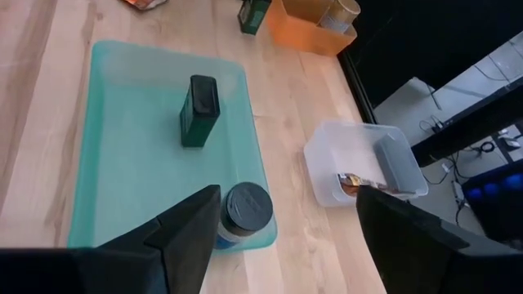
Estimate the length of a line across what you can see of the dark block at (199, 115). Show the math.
Actual span ~ 9.4 cm
Edge pixels: (199, 75), (199, 147)
Span in the image = 147 - 75 = 72 px
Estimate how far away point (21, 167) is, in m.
0.27
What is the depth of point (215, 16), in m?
0.52
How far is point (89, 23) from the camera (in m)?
0.39
